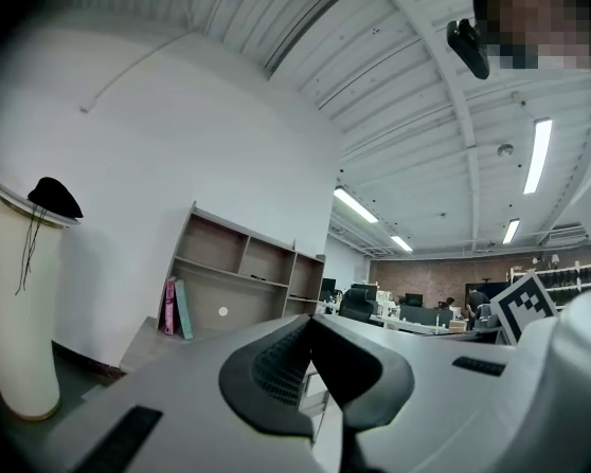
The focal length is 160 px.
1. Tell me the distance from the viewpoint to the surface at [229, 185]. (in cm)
90.8 cm
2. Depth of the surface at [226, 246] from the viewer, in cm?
86.7 cm
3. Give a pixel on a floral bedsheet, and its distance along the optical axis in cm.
No floral bedsheet in view, so I can't say.
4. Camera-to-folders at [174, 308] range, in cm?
56.5 cm
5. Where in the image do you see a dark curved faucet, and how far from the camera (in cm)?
I don't see a dark curved faucet.
